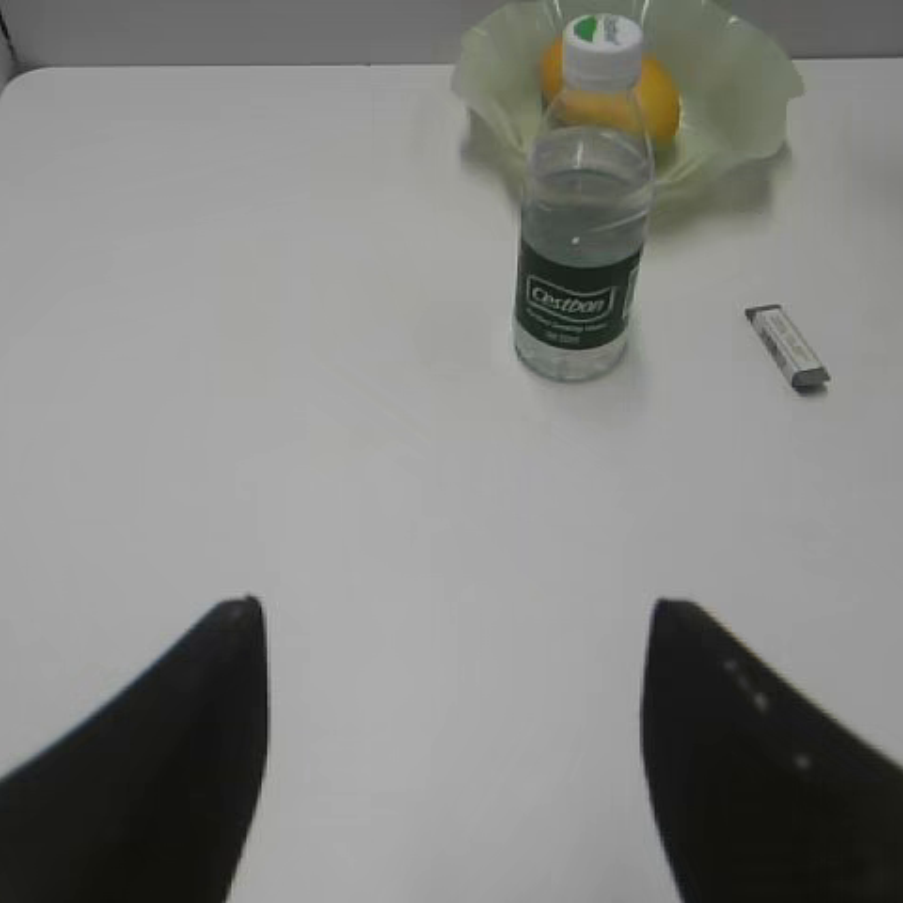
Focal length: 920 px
Query: For a student exercise: find the displacement, in the gripper frame, from the fingertips to the bottle. Round it.
Result: Right: 2 in, then up: 1 in, then forward: 12 in.
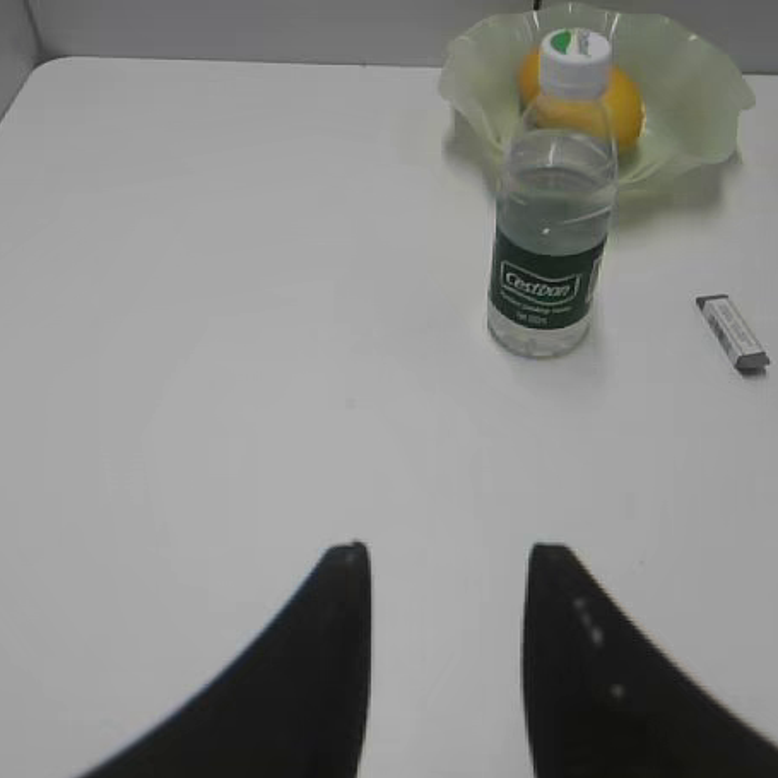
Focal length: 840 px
Query: For a student exercise: find the displacement, in the gripper frame, from the fingertips to the bottle. Round it.
Result: Right: 2 in, then up: 1 in, then forward: 12 in.
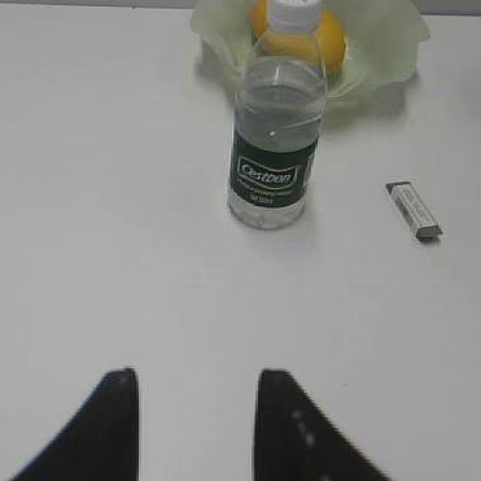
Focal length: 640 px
Query: For a student exercise: find the displacement, in the gripper frame, from the fingertips to the bottle at (283, 90). Round it.
Result: Right: 2 in, then up: 1 in, then forward: 12 in.
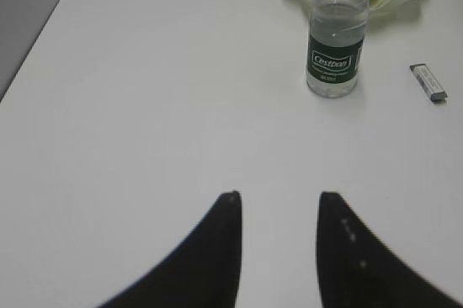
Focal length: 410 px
Query: For a student exercise: find the displacement, in the gripper frame, from the fingertips to the bottle at (339, 7). Round it.
Result: Right: 2 in, then up: 1 in, then forward: 12 in.
